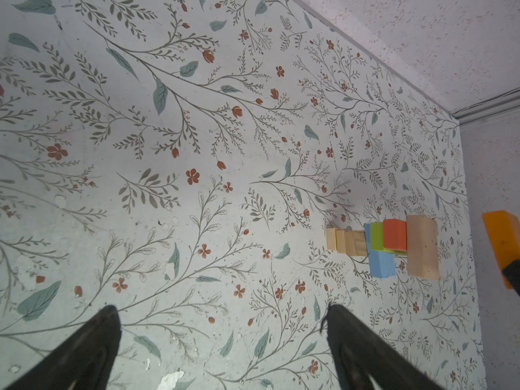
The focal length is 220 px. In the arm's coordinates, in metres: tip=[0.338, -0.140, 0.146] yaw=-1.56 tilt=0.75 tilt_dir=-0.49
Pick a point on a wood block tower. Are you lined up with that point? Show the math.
Wood block tower: at (384, 242)
Spot straight below the gripper: (166, 270)
Error right in the image ≈ 0.219 m
Error up in the image ≈ 0.024 m
Image right, in the arm's axes = (cos(yaw), sin(yaw)) = (cos(-1.56), sin(-1.56)) = (0.011, -1.000)
Image up, in the arm's axes = (-sin(yaw), cos(yaw)) = (1.000, 0.011)
Move = error right × image right + error up × image up = 0.219 × (0.011, -1.000) + 0.024 × (1.000, 0.011) = (0.026, -0.219) m
Goal = tip + move = (0.338, -0.140) + (0.026, -0.219) = (0.364, -0.359) m
Length of the move = √(0.026² + (-0.219)²) = 0.221 m
Lined up (within 0.02 m)? 0.221 ≥ 0.02, so no
